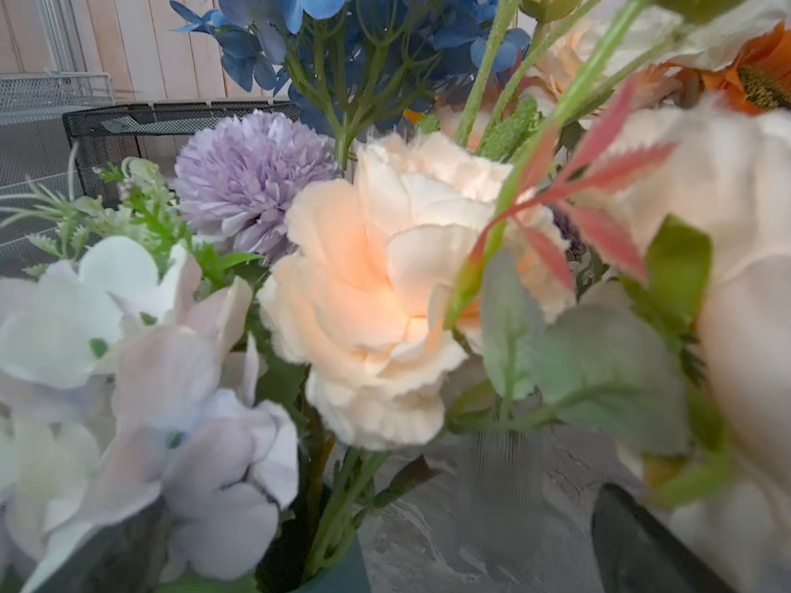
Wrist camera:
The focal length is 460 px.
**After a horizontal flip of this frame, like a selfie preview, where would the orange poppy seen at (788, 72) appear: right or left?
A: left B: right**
A

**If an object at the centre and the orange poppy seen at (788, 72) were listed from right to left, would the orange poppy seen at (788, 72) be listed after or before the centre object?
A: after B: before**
B

